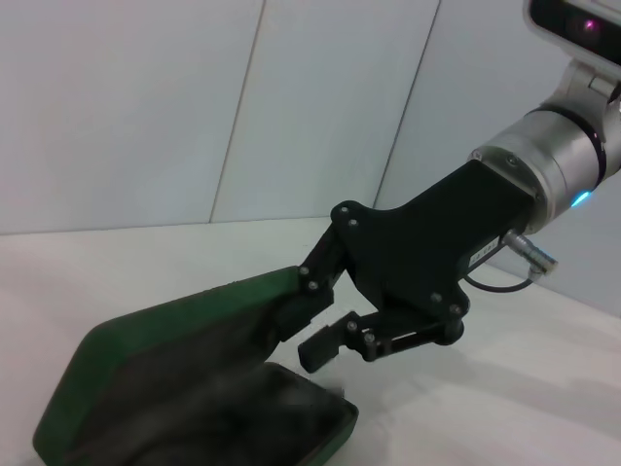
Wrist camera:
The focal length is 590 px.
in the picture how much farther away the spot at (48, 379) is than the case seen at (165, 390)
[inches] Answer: 1.9
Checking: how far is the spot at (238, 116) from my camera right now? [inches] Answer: 24.3
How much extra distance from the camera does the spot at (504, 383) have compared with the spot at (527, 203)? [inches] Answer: 6.1
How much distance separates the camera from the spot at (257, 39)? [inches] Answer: 23.4
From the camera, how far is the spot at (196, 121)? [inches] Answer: 22.4
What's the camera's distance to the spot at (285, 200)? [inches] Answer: 29.3
